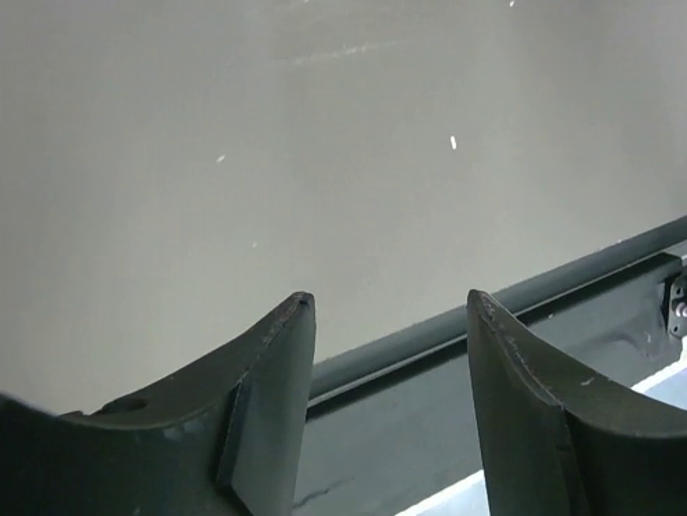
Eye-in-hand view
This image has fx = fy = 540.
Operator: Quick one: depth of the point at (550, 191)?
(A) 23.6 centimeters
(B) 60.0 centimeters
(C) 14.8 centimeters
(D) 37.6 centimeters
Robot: D
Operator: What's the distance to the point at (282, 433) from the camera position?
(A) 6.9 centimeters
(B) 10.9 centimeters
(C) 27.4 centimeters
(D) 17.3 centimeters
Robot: B
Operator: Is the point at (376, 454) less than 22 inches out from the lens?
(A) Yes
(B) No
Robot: A
